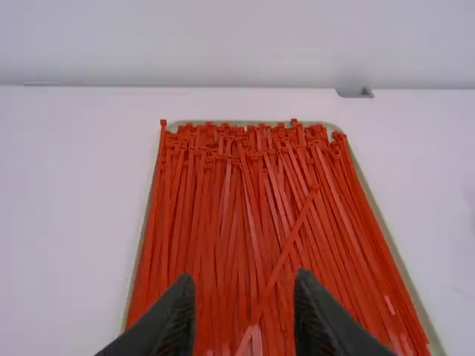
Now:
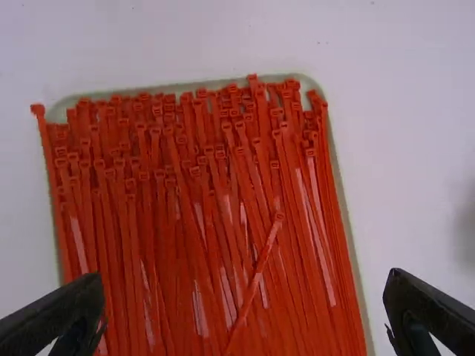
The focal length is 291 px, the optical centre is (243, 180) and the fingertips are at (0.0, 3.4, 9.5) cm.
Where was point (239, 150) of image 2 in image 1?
[285, 148]
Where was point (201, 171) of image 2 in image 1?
[258, 158]
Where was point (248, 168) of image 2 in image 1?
[291, 159]
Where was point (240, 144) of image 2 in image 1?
[285, 146]
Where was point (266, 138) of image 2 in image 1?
[304, 149]
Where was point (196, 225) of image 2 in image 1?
[252, 186]
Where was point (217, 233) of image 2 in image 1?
[267, 192]
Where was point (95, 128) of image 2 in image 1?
[192, 135]
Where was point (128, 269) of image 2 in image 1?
[197, 206]
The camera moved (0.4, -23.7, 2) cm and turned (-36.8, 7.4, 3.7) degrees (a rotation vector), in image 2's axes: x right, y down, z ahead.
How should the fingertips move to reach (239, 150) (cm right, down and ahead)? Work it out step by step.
In image 1: (285, 148)
Lens distortion: small
Corrected for the turn = (285, 148) rotated by (36.8, -7.4, -3.7) degrees = (243, -93)
Disparity in y = -93 - 150 = -243 px
Pixels from centre = -93 - 180 = -273 px
Depth = (focal length * move down - pixels from centre * move ahead) / disparity = (291 * (-23.7) - (-273) * 2) / (-243) = (-6896.7 - (-546)) / (-243) = -6350.7 / (-243) = 26.1 cm
Right of the camera = (x - centre x) * depth / focal length = (239 - 243) * 26.1 / 291 = -0.4 cm
Down from the camera = (y - centre y) * depth / focal length = (150 - 180) * 26.1 / 291 = -2.7 cm
Offset = (right, down, depth) - fingertips = (-0.4, -2.7, 26.1) - (0.0, 3.4, 9.5) = (-0.4, -6.1, 16.6) cm
Between the fingers? no
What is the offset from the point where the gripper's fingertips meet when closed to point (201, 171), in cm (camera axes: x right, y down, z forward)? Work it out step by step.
In image 1: (258, 158)
Lens distortion: small
Corrected for the turn = (258, 158) rotated by (36.8, -7.4, -3.7) degrees = (208, -75)
Disparity in y = -75 - 171 = -246 px
Pixels from centre = -75 - 180 = -255 px
Depth = (focal length * move down - pixels from centre * move ahead) / disparity = (291 * (-23.7) - (-255) * 2) / (-246) = (-6896.7 - (-510)) / (-246) = -6386.7 / (-246) = 26.0 cm
Right of the camera = (x - centre x) * depth / focal length = (201 - 243) * 26.0 / 291 = -3.8 cm
Down from the camera = (y - centre y) * depth / focal length = (171 - 180) * 26.0 / 291 = -0.8 cm
Offset = (right, down, depth) - fingertips = (-3.8, -0.8, 26.0) - (0.0, 3.4, 9.5) = (-3.8, -4.2, 16.5) cm
Between the fingers? no
